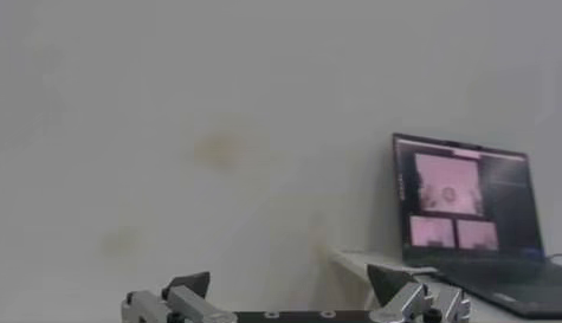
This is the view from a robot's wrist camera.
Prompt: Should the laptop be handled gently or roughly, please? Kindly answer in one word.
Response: Gently

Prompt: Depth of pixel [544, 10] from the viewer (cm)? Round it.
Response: 99

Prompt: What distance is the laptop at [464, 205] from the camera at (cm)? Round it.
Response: 81

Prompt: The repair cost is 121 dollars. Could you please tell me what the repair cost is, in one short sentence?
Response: The repair cost is 121 dollars.

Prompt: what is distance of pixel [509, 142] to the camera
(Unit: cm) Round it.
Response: 95

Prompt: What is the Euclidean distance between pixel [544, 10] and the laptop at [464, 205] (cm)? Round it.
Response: 56

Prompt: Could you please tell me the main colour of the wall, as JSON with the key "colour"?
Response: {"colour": "grey"}

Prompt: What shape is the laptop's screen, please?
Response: The laptop's screen is rectangular.

